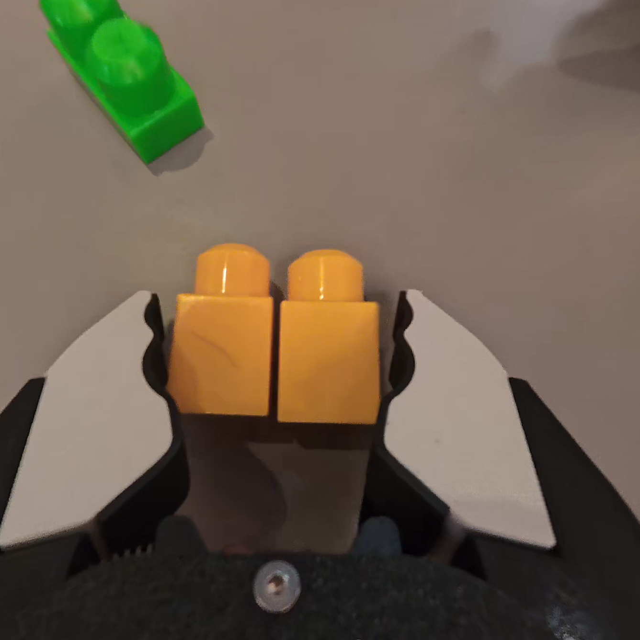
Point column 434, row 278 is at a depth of 0.164 m.
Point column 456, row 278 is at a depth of 0.164 m.
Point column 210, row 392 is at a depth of 0.116 m.
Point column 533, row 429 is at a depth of 0.079 m.
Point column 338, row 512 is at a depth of 0.143 m.
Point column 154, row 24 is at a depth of 0.176 m.
